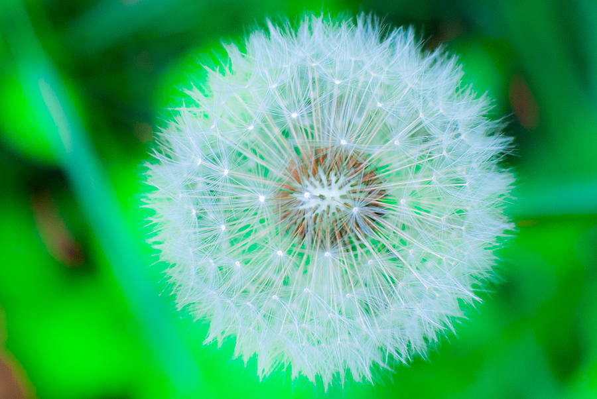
The width of the brown center of seed head near <330, 197> is 0.013 m.
The brown center of seed head near <330, 197> lies at roughly 0.060 m from the camera.
